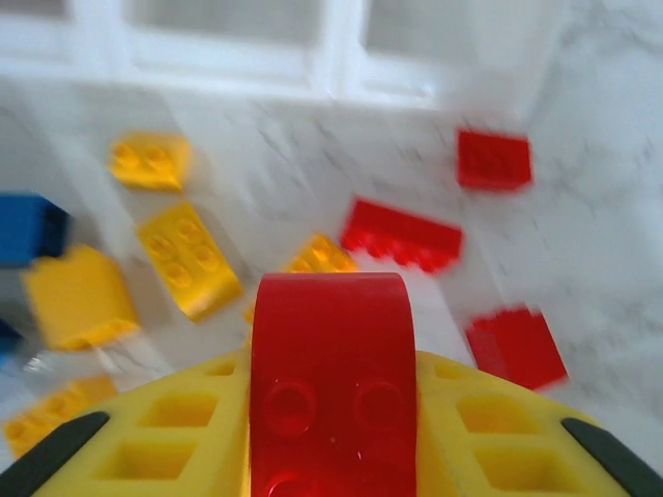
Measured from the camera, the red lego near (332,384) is 7.7 centimetres away.
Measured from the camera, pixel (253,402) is 8.0 centimetres away.
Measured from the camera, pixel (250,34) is 26.3 centimetres away.
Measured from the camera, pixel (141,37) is 20.2 centimetres away.
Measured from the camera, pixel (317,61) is 21.6 centimetres away.
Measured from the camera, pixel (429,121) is 27.0 centimetres away.
